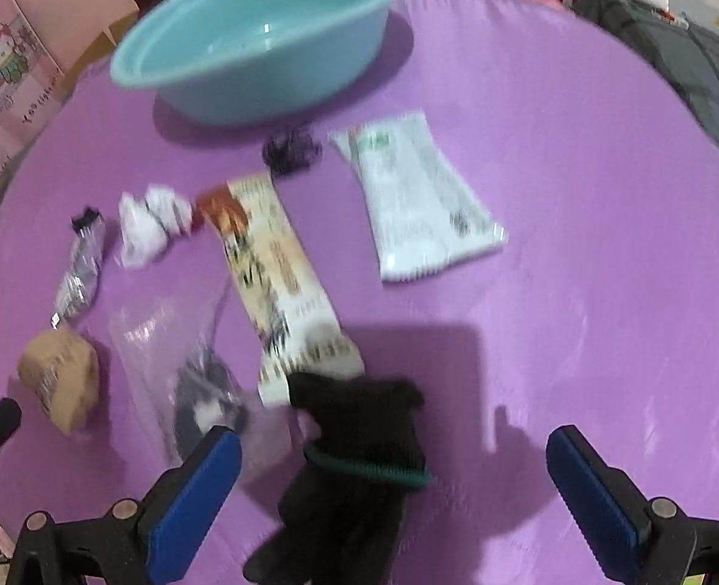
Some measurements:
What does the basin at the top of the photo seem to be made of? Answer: Plastic
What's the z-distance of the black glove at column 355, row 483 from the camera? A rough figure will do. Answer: approx. 14 cm
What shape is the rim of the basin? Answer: The rim is rounded, appearing as an oval from this angle.
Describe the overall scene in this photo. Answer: Various wrappers, crumpled scraps, a clear plastic bag and a black glove are scattered on a purple surface. A light blue basin sits at the back, and two gripper fingers with blue pads reach in from the bottom of the view.
